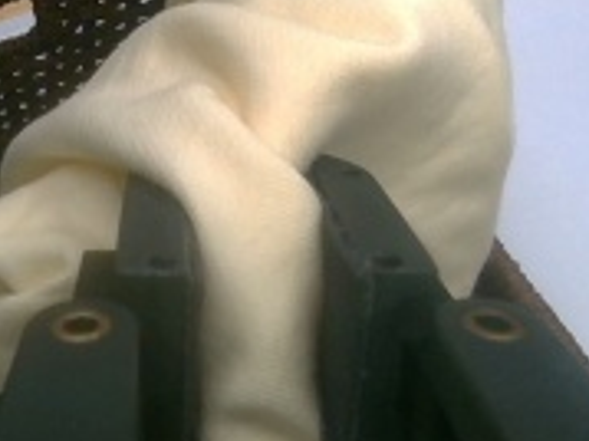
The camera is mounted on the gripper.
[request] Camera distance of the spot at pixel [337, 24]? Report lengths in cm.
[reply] Approx. 10.8 centimetres.
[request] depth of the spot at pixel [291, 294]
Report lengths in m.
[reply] Approx. 0.090 metres.
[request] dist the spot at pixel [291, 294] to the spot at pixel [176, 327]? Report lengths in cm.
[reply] Approx. 1.7 centimetres.
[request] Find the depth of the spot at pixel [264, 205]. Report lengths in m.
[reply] Approx. 0.090 metres.
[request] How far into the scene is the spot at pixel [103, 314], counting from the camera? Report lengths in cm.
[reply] Approx. 7.2 centimetres.
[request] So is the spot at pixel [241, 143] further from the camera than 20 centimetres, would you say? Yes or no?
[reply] No.
